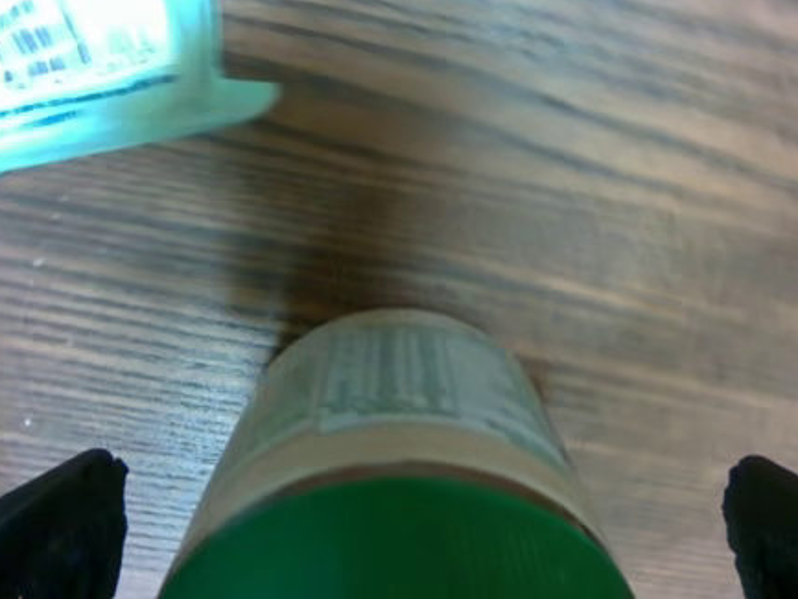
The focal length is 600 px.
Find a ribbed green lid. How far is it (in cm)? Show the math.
Position in the image: (391, 537)
Edge pixels: (211, 538), (588, 538)
Apparent size = 588 − 211 = 377 px
Actual size ≈ 4.4 cm
Depth = focal length × actual size ÷ apparent size = 600 × 4.4 ÷ 377 = 7.0 cm
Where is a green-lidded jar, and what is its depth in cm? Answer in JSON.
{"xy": [395, 489], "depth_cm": 6.8}
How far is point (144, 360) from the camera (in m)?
0.129
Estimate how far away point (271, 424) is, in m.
0.089
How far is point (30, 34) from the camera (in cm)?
9.0
